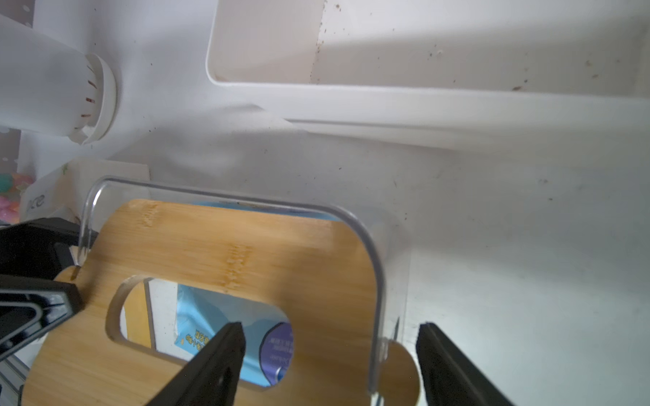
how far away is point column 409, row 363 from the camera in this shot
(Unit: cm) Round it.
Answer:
8
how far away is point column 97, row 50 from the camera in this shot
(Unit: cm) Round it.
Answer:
36
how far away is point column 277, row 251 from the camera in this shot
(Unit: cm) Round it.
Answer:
10
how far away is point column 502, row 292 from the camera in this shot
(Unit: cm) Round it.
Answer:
15
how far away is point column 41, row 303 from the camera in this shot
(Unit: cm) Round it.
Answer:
13
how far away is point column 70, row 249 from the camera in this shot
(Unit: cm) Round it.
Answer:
19
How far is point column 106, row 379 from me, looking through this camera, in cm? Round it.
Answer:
12
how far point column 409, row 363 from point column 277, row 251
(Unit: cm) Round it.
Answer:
6
